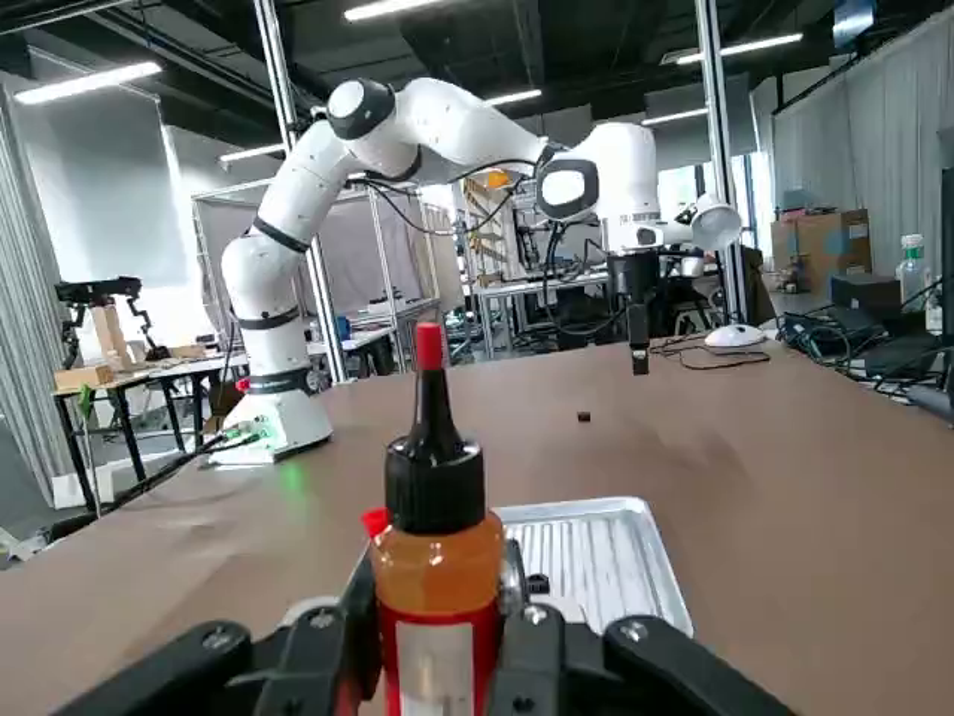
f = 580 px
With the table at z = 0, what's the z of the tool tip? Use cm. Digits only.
21.5
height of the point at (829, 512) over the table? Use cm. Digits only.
0.0
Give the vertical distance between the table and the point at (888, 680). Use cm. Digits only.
0.0
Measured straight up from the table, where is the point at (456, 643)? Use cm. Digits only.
21.9
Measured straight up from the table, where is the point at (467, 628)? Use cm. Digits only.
22.2
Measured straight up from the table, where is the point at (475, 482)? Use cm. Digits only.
24.9
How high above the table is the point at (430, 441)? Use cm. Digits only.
25.9
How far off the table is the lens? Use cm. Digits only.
29.3
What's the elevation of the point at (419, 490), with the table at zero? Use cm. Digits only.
25.0
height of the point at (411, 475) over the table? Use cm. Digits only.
25.3
